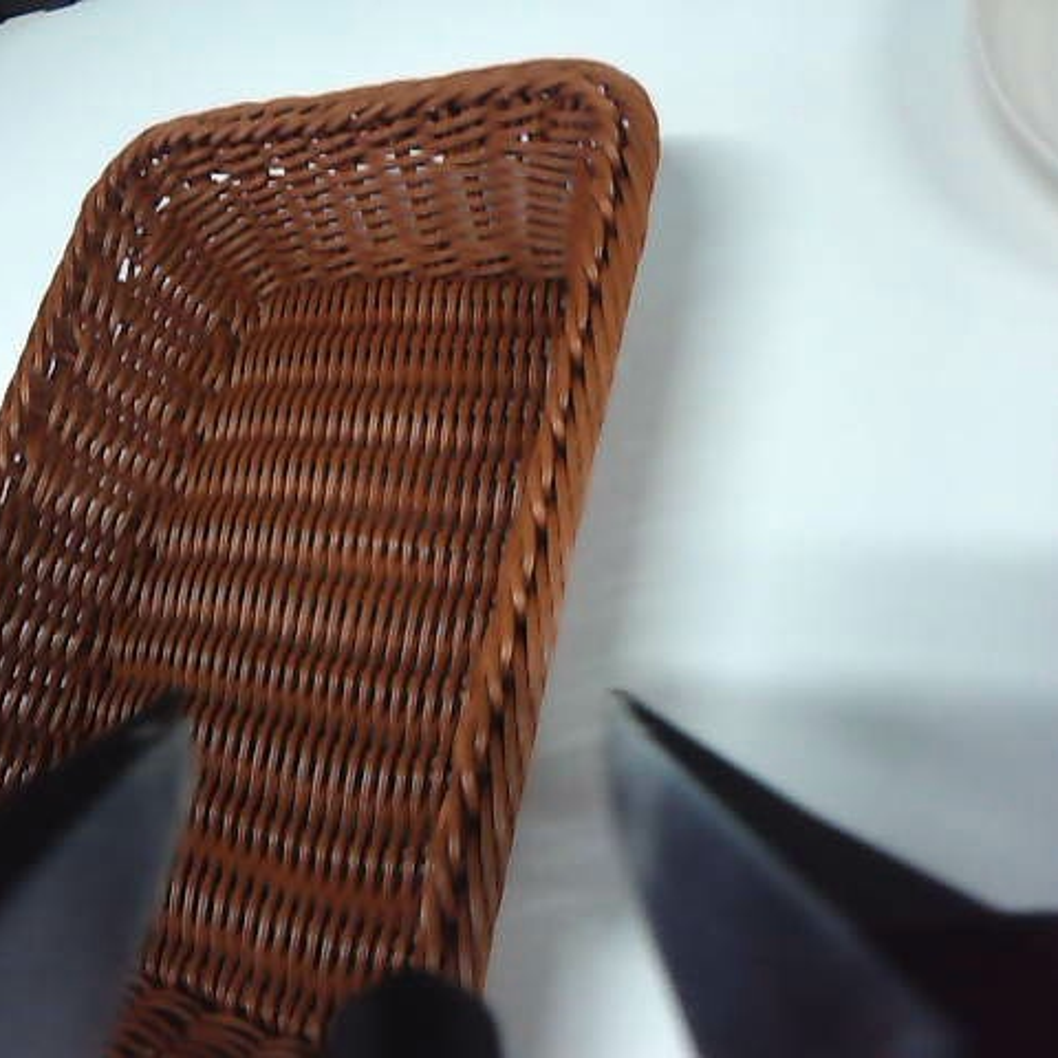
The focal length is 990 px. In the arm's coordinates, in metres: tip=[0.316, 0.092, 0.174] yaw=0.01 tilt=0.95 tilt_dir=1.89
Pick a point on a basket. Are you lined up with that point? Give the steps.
Basket: pixel (281, 479)
Going straight down, the gripper lands at: (637, 927)
Offset right in the image ~ -0.103 m
Offset up in the image ~ 0.146 m
Image right, in the arm's axes = (cos(yaw), sin(yaw)) = (cos(0.01), sin(0.01)) = (1.000, 0.010)
Image up, in the arm's axes = (-sin(yaw), cos(yaw)) = (-0.010, 1.000)
Move = offset right * image right + offset up * image up = -0.103 * (1.000, 0.010) + 0.146 * (-0.010, 1.000) = (-0.104, 0.145) m
Target = tip + move = (0.316, 0.092) + (-0.104, 0.145) = (0.212, 0.237) m
Length of the move = sqrt((-0.104)**2 + 0.145**2) = 0.178 m
Lined up (within 0.02 m)? 0.178 >= 0.02, so no
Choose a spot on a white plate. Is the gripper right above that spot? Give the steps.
White plate: pixel (1030, 38)
Going straight down, the gripper lands at: (637, 927)
Offset right in the image ~ 0.142 m
Offset up in the image ~ 0.224 m
Image right, in the arm's axes = (cos(yaw), sin(yaw)) = (cos(0.01), sin(0.01)) = (1.000, 0.010)
Image up, in the arm's axes = (-sin(yaw), cos(yaw)) = (-0.010, 1.000)
Move = offset right * image right + offset up * image up = 0.142 * (1.000, 0.010) + 0.224 * (-0.010, 1.000) = (0.140, 0.225) m
Target = tip + move = (0.316, 0.092) + (0.140, 0.225) = (0.456, 0.317) m
Length of the move = sqrt(0.140**2 + 0.225**2) = 0.265 m
Lined up (within 0.02 m)? 0.265 >= 0.02, so no
